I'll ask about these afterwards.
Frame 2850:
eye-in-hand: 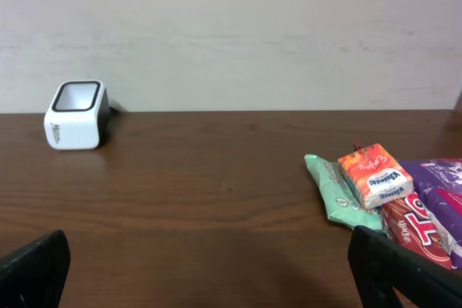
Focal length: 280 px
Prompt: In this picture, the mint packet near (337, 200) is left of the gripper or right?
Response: right

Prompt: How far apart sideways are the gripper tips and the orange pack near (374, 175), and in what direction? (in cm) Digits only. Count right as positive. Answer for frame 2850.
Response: +19.2

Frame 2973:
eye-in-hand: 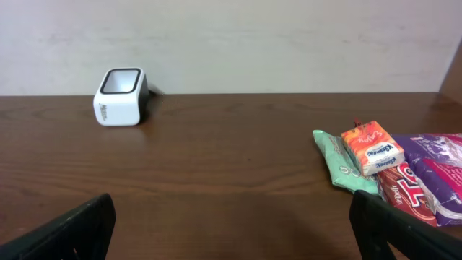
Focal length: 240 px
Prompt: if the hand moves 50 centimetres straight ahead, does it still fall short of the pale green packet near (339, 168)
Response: no

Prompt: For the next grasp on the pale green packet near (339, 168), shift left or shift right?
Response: right

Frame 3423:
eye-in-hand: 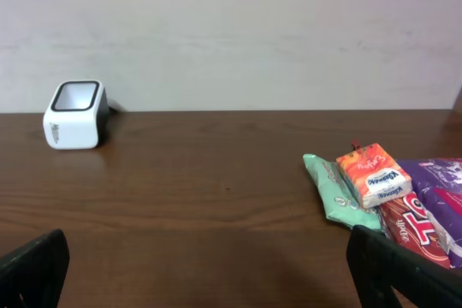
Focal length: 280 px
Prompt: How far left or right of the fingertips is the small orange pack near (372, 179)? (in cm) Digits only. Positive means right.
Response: +18.9

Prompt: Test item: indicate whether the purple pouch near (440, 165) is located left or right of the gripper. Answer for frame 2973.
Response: right

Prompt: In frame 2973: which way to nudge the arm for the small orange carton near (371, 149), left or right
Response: right

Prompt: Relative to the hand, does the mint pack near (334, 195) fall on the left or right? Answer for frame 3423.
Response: right

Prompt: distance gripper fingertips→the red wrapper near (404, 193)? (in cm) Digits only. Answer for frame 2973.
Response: 28.3

